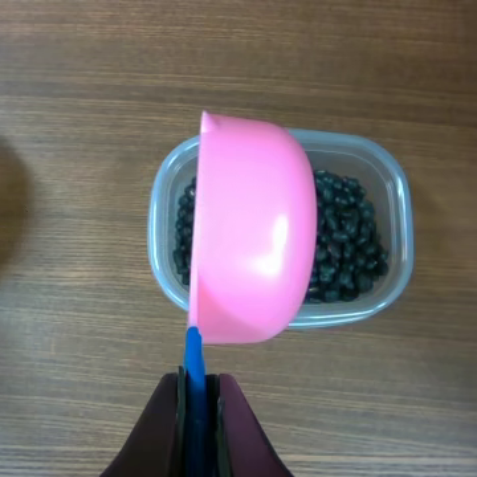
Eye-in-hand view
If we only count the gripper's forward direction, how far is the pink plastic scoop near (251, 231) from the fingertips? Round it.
~1 in

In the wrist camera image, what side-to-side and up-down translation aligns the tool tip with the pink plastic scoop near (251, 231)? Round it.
right 0 in, then up 1 in

